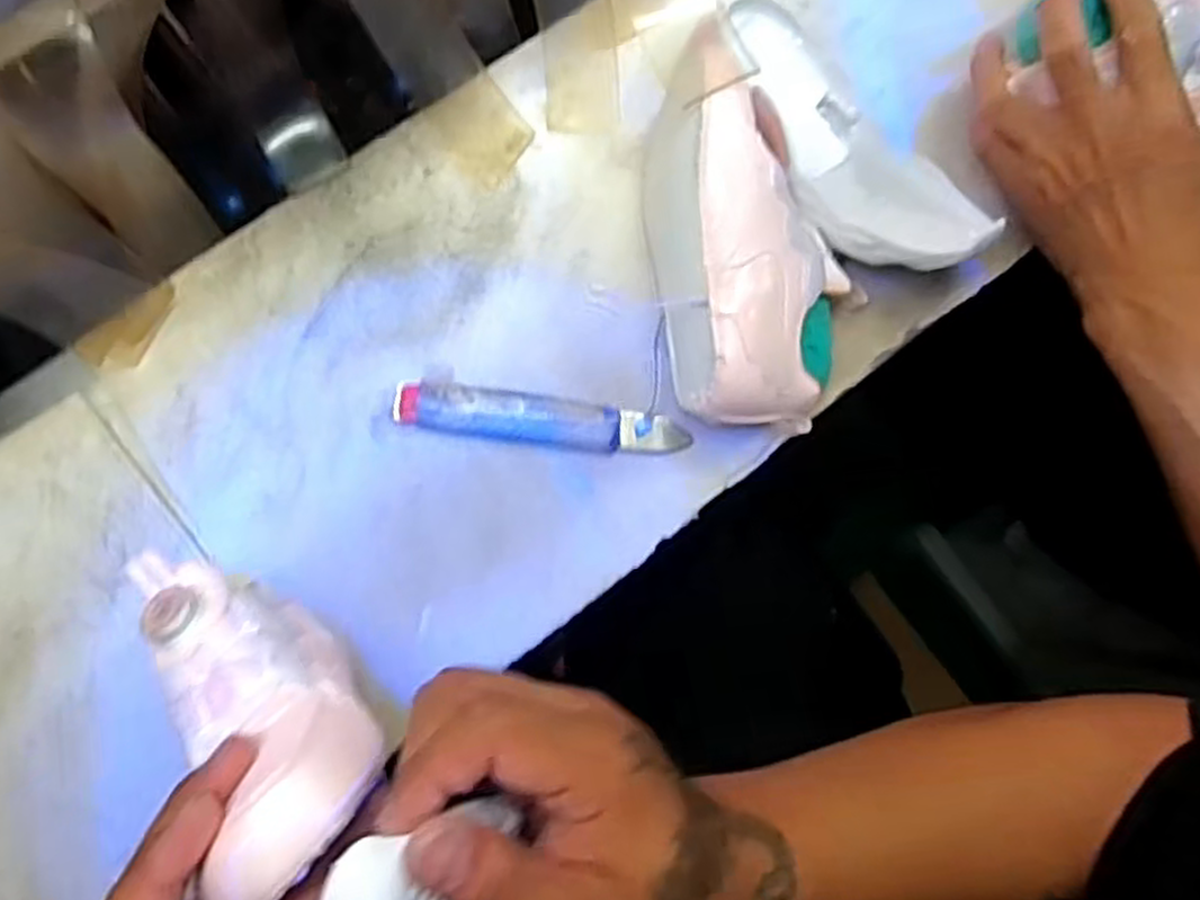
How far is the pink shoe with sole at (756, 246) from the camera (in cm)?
48.3
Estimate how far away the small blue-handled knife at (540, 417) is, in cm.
48.8
